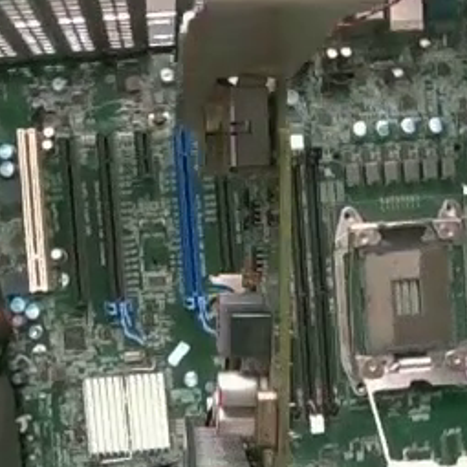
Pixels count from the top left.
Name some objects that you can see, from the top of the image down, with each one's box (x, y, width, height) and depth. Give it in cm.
1. blue plastic object: [172, 126, 42, 207], 38.6 cm
2. silver heatsink: [82, 372, 88, 86], 39.2 cm

